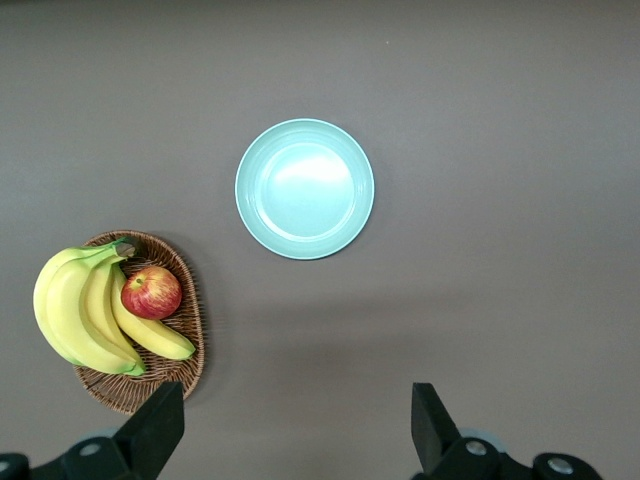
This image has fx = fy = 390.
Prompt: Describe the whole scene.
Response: A woven basket holding a bunch of bananas and a red apple sits on the left side of a plain gray surface. An empty light turquoise plate lies near the top center. Two black gripper fingers reach in from the bottom edge.

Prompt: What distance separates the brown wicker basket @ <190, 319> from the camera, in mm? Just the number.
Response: 578

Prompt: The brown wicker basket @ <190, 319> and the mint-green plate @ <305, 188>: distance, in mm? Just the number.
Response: 259

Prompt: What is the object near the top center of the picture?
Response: An empty plate

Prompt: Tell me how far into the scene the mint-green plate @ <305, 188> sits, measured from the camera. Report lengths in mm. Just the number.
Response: 564

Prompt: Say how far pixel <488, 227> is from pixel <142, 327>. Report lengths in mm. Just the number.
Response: 518

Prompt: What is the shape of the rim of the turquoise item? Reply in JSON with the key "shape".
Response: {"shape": "round"}

